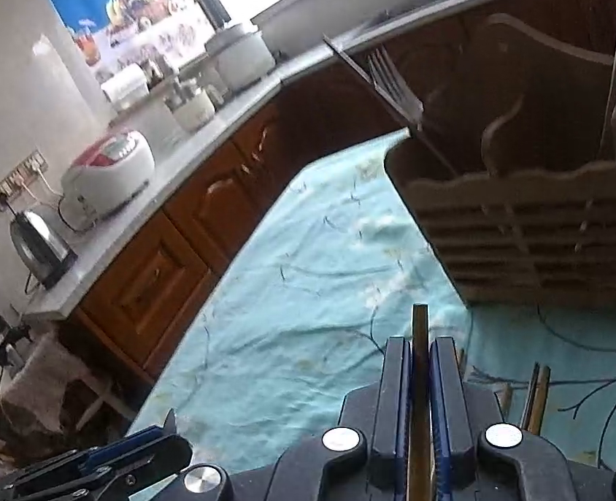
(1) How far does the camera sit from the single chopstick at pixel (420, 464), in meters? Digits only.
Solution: 0.105
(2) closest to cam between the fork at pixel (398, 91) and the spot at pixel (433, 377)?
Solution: spot at pixel (433, 377)
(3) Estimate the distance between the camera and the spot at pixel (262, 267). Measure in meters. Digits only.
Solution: 0.571
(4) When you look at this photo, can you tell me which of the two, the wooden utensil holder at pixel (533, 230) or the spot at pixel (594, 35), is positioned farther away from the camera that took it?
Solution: spot at pixel (594, 35)
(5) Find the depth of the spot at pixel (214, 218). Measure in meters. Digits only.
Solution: 1.338
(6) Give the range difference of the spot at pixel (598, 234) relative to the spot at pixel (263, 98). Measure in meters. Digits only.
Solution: -1.319
